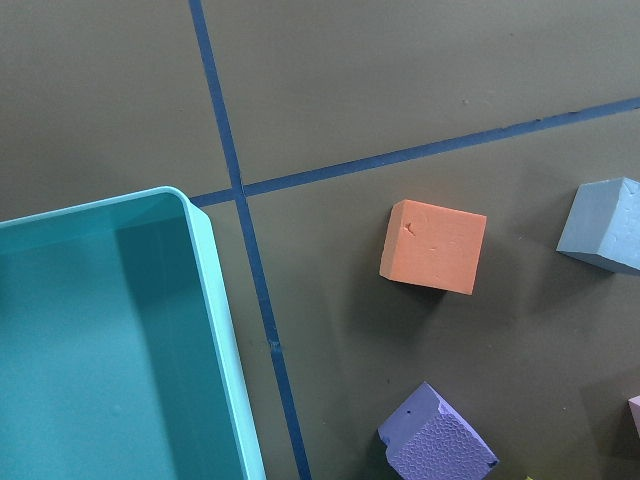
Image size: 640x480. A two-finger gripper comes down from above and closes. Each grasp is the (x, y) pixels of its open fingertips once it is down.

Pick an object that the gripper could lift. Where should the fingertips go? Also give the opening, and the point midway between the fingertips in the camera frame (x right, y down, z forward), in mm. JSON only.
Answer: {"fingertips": [[424, 302], [436, 192]], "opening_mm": 89, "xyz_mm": [88, 4, 372]}

